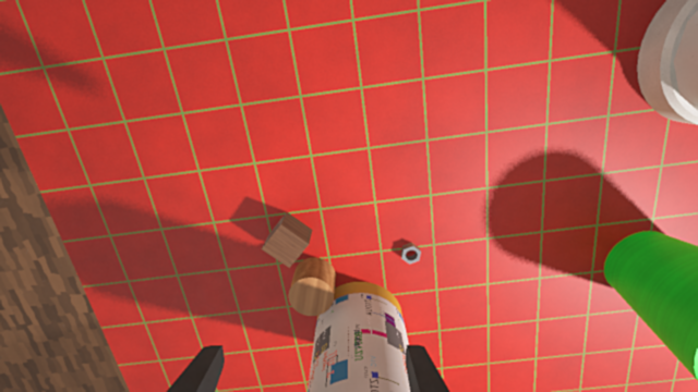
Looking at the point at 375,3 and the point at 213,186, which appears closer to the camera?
the point at 375,3

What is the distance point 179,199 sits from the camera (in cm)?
25.1

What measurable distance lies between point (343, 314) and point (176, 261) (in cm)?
13.4

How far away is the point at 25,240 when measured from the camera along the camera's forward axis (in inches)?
50.50

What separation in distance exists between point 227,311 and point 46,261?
1465 mm

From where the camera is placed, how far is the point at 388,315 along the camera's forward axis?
0.243 metres

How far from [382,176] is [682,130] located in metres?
0.200

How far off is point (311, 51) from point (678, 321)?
0.861ft

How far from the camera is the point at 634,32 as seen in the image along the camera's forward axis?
0.700ft

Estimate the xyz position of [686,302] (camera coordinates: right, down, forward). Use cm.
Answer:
(18.7, 5.9, 19.5)

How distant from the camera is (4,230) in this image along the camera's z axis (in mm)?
1270

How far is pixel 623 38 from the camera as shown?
215 millimetres

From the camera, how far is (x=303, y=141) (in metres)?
0.236

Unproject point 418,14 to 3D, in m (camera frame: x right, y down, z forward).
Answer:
(0.041, -0.109, 0.211)

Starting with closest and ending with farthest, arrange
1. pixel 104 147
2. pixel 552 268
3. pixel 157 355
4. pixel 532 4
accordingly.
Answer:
1. pixel 532 4
2. pixel 104 147
3. pixel 552 268
4. pixel 157 355

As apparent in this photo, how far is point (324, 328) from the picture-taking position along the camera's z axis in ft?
0.782

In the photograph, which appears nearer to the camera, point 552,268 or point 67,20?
point 67,20
